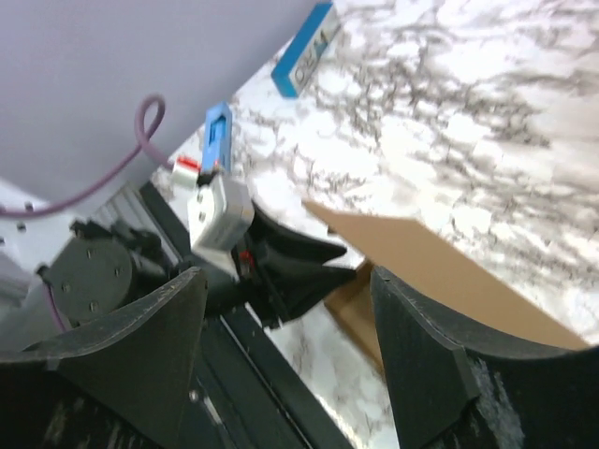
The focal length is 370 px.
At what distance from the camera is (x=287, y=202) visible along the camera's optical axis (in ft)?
1.748

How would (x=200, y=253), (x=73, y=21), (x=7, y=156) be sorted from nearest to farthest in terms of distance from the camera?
(x=200, y=253), (x=73, y=21), (x=7, y=156)

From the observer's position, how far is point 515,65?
481mm

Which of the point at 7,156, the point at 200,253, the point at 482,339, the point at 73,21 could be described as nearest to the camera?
the point at 482,339

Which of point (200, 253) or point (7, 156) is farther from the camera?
point (7, 156)

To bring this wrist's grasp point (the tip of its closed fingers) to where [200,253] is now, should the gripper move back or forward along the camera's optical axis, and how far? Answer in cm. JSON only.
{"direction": "forward", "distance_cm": 11.3}

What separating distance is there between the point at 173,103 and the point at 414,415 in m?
0.738

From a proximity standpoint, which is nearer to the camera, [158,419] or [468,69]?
[158,419]

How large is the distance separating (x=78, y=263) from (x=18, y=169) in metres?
0.510

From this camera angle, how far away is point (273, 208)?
540 mm

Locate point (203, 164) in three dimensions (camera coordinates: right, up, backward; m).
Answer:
(-0.165, 0.104, -0.615)

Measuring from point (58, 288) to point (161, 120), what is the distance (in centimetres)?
52.8

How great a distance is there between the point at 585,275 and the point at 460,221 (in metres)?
0.123

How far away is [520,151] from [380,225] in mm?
224

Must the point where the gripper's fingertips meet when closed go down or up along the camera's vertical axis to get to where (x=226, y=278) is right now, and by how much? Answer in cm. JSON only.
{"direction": "down", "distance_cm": 2.3}

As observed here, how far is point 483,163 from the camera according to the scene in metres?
0.432

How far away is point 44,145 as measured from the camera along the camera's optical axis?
0.623 metres

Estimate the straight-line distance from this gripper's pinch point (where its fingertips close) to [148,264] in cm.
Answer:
16.0

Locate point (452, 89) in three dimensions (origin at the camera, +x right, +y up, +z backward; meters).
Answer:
(0.209, 0.191, -0.507)

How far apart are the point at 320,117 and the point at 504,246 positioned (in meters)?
0.345

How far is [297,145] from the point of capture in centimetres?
58.6

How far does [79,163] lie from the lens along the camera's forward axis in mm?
669

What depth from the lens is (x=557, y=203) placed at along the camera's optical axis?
374 millimetres

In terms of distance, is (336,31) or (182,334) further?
(336,31)

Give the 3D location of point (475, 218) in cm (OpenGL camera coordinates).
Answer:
(19.2, 0.9, -40.3)

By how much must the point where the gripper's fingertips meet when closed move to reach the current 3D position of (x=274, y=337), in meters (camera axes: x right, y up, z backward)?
(-0.026, -0.112, -0.288)

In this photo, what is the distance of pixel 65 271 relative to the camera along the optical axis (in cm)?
25.0
